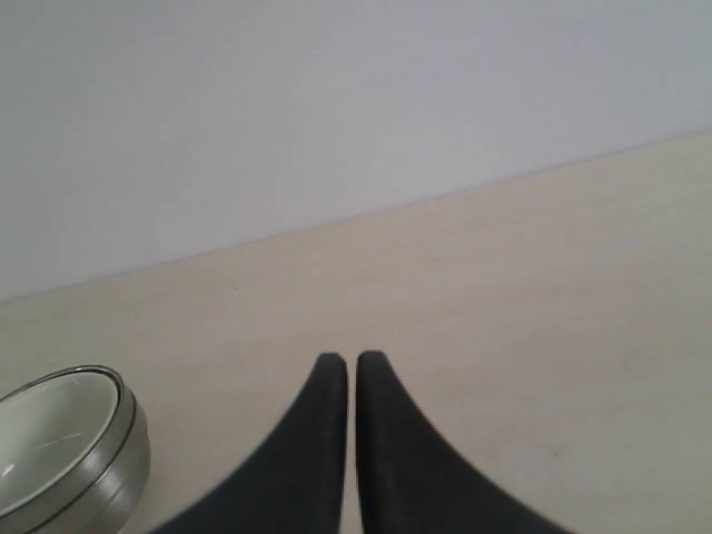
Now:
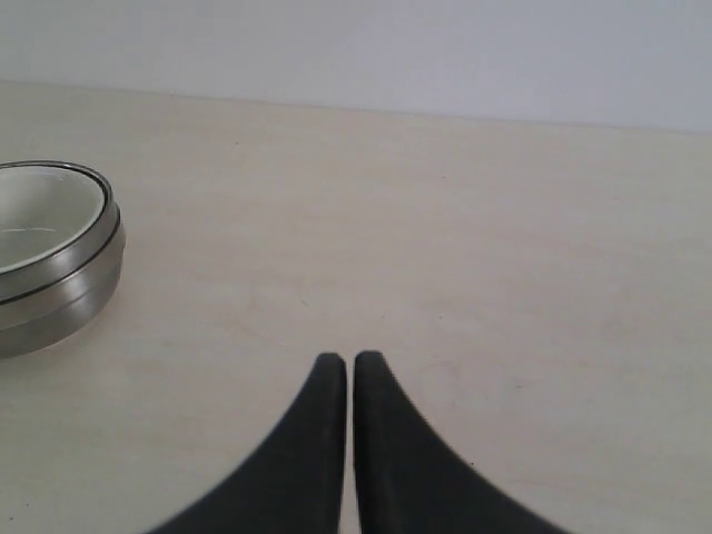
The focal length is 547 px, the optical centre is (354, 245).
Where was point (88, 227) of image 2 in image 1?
[107, 424]
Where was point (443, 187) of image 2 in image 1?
[432, 272]
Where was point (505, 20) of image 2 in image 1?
[440, 108]
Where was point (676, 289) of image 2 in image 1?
[679, 305]
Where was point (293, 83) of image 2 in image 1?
[272, 219]
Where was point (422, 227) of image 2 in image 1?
[422, 318]
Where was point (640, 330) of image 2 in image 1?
[656, 358]
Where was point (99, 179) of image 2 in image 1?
[109, 372]
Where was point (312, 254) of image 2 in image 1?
hidden
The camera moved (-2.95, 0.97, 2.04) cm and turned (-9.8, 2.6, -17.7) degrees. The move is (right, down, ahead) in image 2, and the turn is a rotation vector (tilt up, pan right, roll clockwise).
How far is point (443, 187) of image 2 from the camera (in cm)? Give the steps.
Match in image 1: (432, 272)
Lens distortion: small
Without the rotation = (432, 272) rotated by (9.8, -2.6, 17.7) degrees = (410, 198)
Shift in x = 410 - 443 = -33 px
Pixels from centre = 410 - 354 = 56 px
Depth = (focal length * move right - pixels from centre * move ahead) / shift = (547 * (-2.95) - 56 * 2.04) / (-33) = (-1613.65 - 114.24) / (-33) = -1727.89 / (-33) = 52.4 cm
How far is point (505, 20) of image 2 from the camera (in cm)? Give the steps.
Match in image 1: (440, 108)
Lens distortion: small
Without the rotation = (440, 108) rotated by (9.8, -2.6, 17.7) degrees = (473, 37)
Shift in x = 473 - 505 = -32 px
Pixels from centre = 473 - 354 = 119 px
Depth = (focal length * move right - pixels from centre * move ahead) / shift = (547 * (-2.95) - 119 * 2.04) / (-32) = (-1613.65 - 242.76) / (-32) = -1856.41 / (-32) = 58.0 cm
